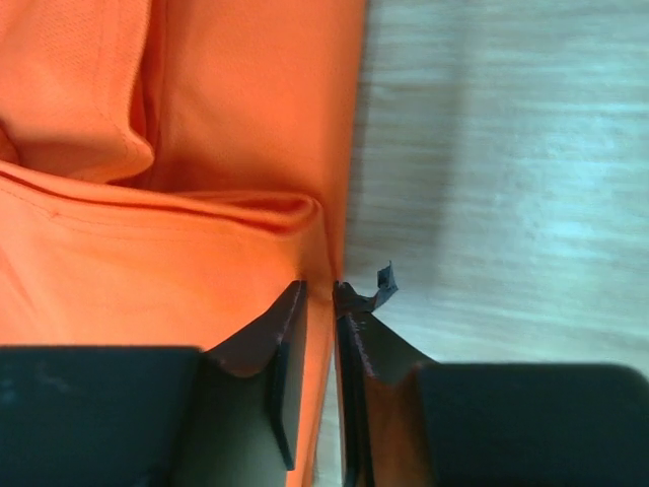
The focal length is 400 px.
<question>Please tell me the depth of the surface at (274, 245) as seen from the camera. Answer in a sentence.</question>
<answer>The distance from the camera to the surface at (274, 245) comes out to 139 millimetres.</answer>
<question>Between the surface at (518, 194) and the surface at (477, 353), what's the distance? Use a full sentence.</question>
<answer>The vector from the surface at (518, 194) to the surface at (477, 353) has a length of 66 millimetres.</answer>
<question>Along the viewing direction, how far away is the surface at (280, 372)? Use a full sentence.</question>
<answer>Seen from the camera, the surface at (280, 372) lies at a depth of 71 millimetres.</answer>
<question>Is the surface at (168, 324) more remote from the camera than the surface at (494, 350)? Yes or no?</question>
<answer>Yes.</answer>
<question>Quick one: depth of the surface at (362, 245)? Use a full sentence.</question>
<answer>Looking through the camera, the surface at (362, 245) is about 147 millimetres away.</answer>
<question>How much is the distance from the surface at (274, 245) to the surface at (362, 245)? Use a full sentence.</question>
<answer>A string stretched from the surface at (274, 245) to the surface at (362, 245) would measure 33 millimetres.</answer>
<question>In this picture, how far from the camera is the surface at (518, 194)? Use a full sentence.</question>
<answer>The surface at (518, 194) lies at roughly 121 millimetres from the camera.</answer>
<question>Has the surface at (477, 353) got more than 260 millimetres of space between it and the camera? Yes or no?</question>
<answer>No.</answer>
